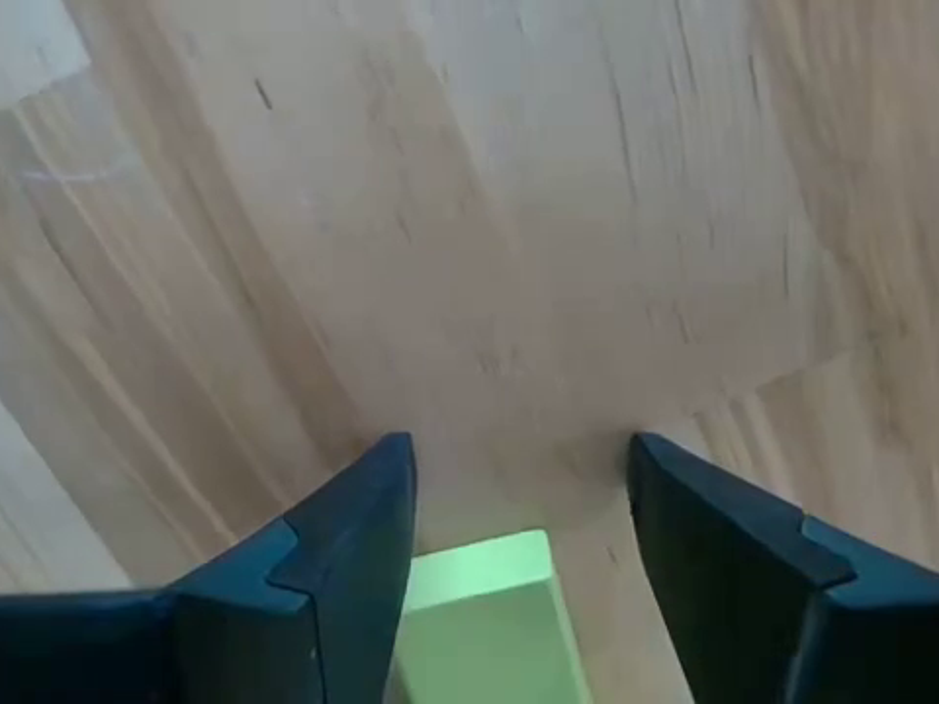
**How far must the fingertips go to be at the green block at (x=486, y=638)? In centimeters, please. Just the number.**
3.4

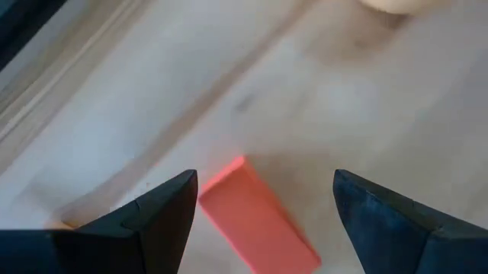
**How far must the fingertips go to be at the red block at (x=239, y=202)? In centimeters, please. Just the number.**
3.0

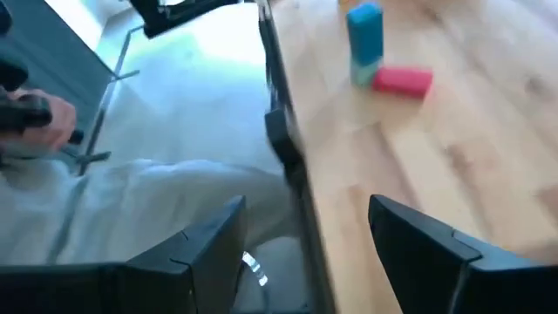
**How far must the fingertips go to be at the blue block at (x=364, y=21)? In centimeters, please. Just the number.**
24.9

